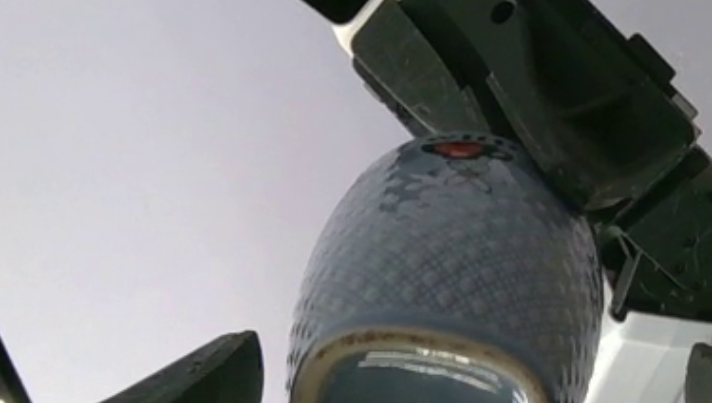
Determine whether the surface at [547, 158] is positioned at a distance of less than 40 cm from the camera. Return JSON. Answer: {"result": true}
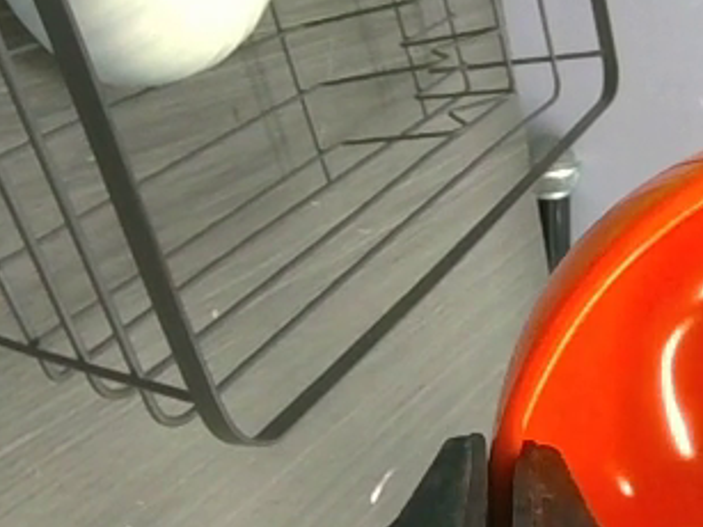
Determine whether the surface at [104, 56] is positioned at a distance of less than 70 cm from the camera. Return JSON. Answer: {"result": true}
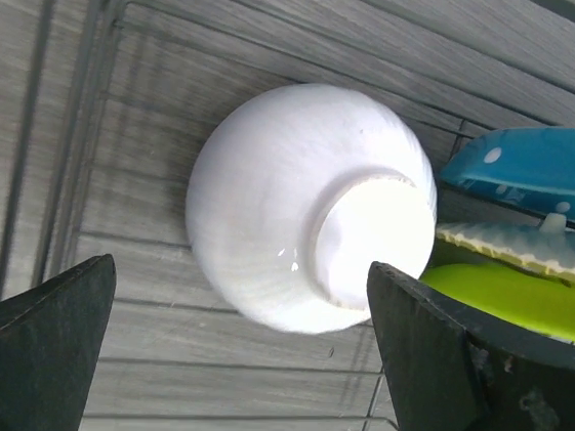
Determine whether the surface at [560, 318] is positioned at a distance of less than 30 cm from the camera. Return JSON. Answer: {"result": true}
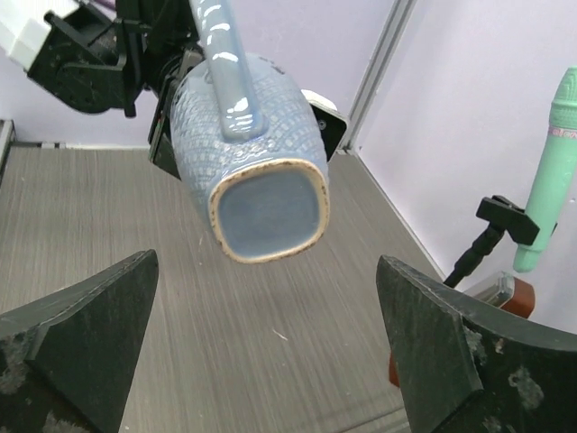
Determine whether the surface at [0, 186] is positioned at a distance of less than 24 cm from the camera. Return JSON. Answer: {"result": false}
